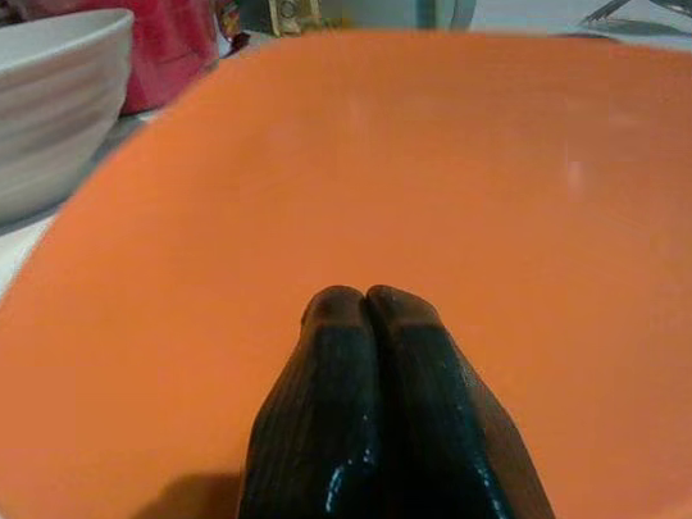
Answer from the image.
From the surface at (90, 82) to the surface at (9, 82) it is thirty-seven millimetres.
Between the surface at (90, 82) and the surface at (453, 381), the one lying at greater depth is the surface at (90, 82).
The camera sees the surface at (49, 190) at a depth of two hundred thirty-one millimetres.
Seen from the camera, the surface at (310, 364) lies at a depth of sixty-seven millimetres.
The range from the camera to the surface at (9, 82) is one hundred seventy-nine millimetres.
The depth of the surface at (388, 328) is seventy-seven millimetres.
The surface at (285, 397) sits sixty-five millimetres from the camera.
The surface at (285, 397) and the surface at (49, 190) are two hundred sixteen millimetres apart.
